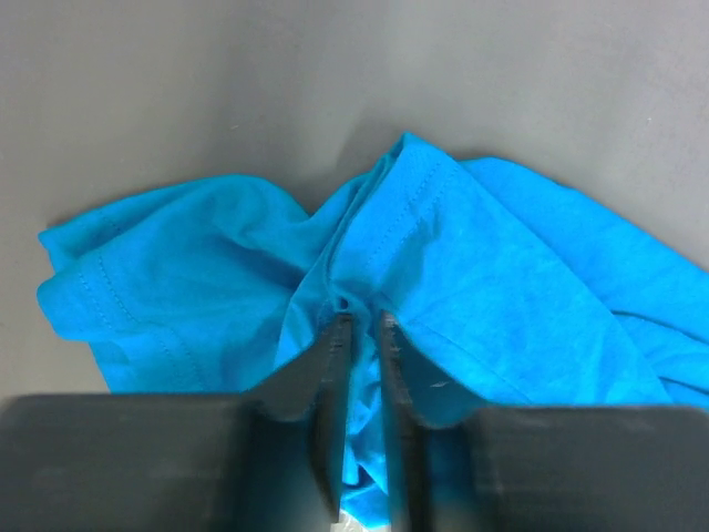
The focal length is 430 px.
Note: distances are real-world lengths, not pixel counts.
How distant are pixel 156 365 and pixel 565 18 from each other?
0.19 m

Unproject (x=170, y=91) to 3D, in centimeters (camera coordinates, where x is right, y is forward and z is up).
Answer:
(-6.2, 14.0, 5.7)

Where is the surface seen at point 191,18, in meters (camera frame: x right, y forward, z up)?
(-0.053, 0.134, 0.078)

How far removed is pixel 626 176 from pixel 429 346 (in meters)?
0.11

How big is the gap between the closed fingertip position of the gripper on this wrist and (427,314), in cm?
2.4

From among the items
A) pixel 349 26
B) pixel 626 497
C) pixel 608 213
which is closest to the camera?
pixel 626 497

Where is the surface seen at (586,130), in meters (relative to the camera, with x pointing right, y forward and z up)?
(0.087, 0.165, 0.052)

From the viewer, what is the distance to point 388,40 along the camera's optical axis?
145 mm

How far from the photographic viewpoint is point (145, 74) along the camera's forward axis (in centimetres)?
13.8

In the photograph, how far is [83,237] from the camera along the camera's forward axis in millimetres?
143

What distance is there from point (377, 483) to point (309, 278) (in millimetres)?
83

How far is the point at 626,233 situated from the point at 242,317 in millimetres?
148

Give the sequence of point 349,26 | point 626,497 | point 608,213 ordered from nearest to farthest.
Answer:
point 626,497
point 349,26
point 608,213

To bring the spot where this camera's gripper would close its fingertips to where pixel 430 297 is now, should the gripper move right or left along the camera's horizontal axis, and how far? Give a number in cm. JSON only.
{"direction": "right", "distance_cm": 2.4}

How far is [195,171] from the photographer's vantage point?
0.491 ft

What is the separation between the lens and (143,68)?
0.450 feet

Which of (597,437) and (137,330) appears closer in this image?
(597,437)

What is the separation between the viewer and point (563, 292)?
0.499 feet

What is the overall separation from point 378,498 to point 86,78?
0.596 feet

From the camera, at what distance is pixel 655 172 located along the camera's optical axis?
17.5 cm

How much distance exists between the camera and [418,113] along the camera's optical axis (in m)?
0.15

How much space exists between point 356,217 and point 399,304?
0.03 m

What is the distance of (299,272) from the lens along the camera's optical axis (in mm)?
151

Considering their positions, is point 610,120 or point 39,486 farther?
point 610,120

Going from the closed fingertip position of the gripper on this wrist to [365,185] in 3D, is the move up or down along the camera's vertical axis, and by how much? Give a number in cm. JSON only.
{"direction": "up", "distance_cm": 4.6}

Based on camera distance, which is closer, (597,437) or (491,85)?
(597,437)

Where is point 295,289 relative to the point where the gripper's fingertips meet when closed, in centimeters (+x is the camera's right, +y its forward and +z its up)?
(-2.3, 0.1, 1.1)
